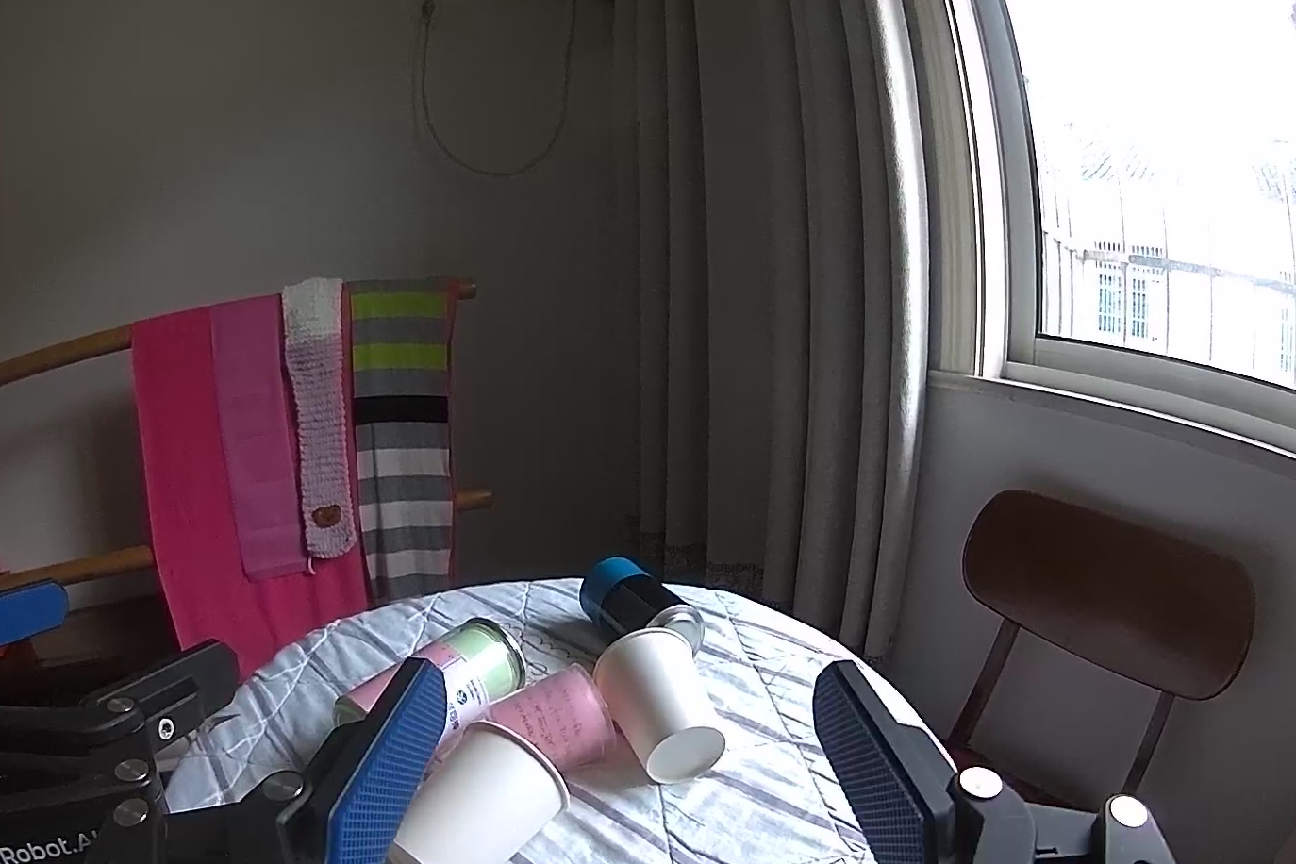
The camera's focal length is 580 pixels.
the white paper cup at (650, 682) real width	6 cm
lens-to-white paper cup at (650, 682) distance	35 cm
